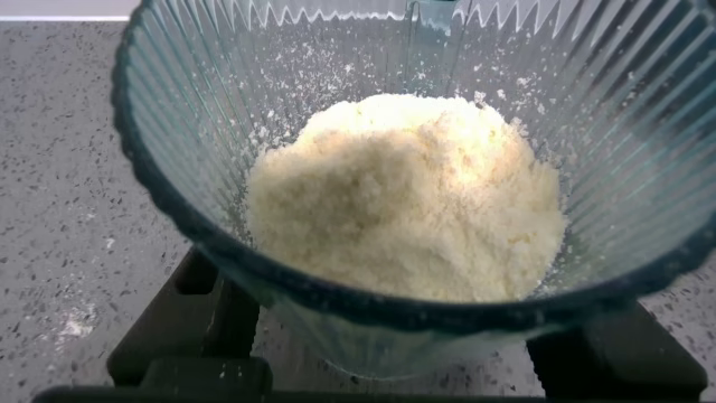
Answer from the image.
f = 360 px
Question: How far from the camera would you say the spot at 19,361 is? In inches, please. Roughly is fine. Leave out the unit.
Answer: 6

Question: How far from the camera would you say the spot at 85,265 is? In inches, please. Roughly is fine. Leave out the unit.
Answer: 7

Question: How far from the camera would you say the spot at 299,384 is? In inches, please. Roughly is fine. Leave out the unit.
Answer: 6

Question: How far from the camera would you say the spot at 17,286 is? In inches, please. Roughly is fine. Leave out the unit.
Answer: 7

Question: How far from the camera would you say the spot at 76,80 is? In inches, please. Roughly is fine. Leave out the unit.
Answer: 10

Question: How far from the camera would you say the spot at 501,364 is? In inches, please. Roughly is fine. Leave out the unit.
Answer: 6

